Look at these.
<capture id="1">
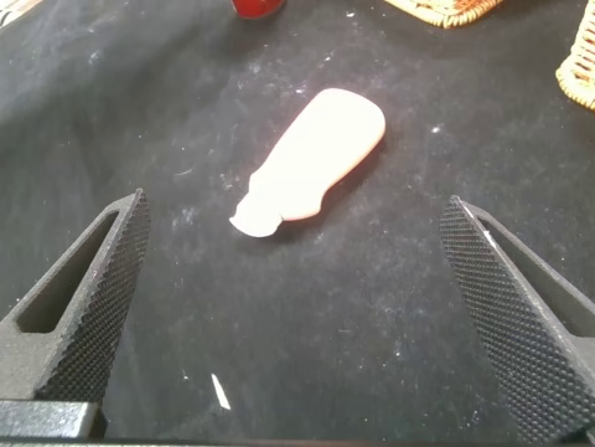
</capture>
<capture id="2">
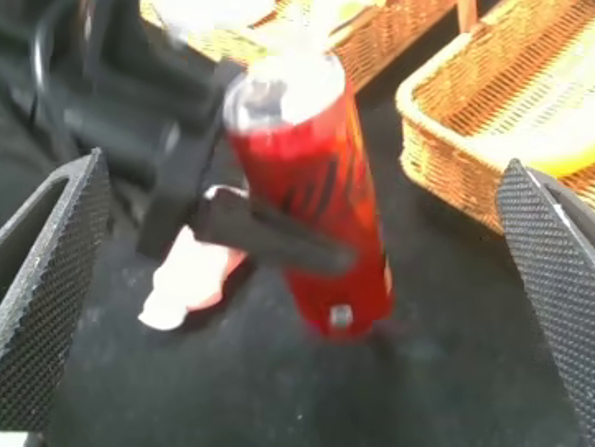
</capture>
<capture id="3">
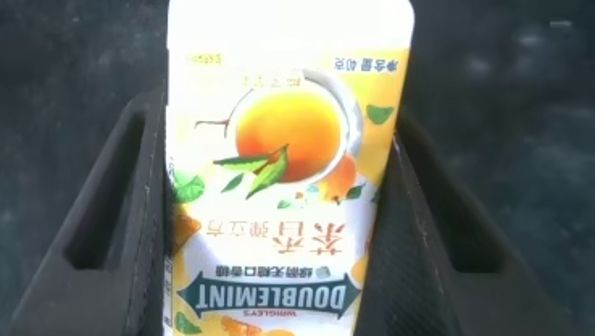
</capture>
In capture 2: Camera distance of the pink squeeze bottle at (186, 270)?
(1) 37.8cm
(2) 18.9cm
1
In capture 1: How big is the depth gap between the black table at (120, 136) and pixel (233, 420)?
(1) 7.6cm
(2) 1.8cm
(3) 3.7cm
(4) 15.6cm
4
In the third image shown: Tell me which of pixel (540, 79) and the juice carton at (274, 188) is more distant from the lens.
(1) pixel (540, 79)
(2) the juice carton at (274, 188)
1
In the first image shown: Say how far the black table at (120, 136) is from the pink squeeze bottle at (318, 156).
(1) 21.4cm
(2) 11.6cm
1
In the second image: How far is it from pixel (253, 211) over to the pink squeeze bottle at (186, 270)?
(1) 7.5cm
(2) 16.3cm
2
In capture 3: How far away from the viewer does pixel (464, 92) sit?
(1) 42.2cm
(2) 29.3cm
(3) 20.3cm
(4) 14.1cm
4
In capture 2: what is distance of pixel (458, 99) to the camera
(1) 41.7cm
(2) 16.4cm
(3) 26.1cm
1
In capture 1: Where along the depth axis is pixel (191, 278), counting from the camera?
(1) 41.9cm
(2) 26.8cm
2
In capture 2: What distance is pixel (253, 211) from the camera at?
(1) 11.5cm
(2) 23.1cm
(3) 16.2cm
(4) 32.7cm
2
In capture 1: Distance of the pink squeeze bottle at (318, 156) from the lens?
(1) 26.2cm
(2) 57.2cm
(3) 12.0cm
1
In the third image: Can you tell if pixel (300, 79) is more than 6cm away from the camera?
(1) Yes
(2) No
1
